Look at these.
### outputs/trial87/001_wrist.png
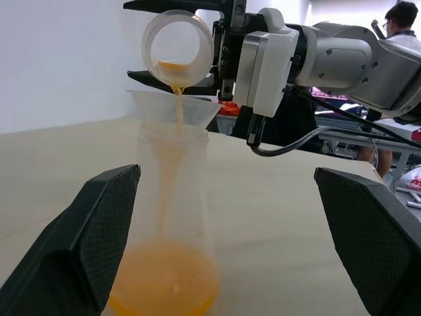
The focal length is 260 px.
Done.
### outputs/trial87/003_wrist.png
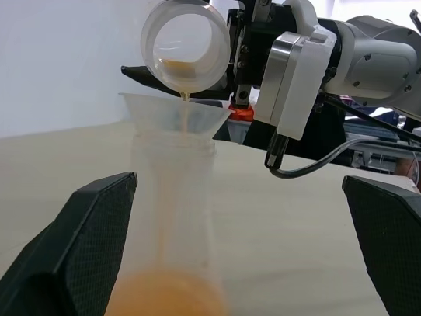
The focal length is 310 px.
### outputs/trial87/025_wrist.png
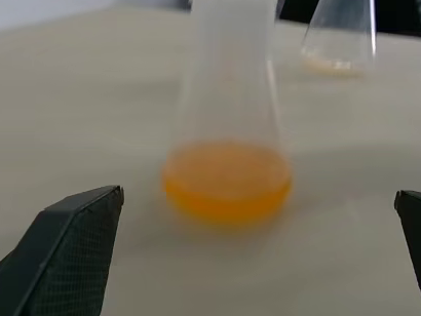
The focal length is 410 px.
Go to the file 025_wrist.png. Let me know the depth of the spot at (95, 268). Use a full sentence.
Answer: The z-distance from the camera to the spot at (95, 268) is 0.082 m.
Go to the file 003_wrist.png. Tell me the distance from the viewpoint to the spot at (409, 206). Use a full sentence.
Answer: The picture puts the spot at (409, 206) at a depth of 0.068 m.
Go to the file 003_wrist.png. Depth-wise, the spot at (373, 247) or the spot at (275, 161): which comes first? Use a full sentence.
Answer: In the comparison between the spot at (373, 247) and the spot at (275, 161), the closer to the camera is the spot at (373, 247).
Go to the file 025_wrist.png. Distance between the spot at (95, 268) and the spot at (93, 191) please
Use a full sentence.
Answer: In the real scene, the spot at (95, 268) and the spot at (93, 191) are separated by 0.021 m, point to point.
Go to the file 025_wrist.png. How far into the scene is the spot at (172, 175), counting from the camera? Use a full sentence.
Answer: In camera coordinates, the spot at (172, 175) has a depth of 0.252 m.
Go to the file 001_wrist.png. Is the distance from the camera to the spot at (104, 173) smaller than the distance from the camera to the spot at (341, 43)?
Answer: yes
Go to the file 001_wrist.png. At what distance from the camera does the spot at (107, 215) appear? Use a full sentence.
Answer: The camera sees the spot at (107, 215) at a depth of 0.070 m.
